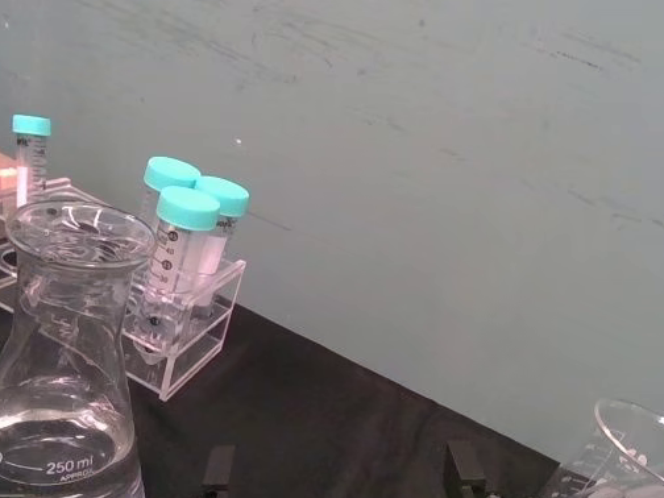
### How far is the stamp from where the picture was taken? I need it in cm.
Stamp not found

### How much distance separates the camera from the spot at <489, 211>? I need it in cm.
64.8 cm

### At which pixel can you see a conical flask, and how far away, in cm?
<48, 413>, 17.4 cm

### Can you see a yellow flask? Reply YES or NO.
NO

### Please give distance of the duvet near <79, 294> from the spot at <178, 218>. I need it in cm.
Not visible

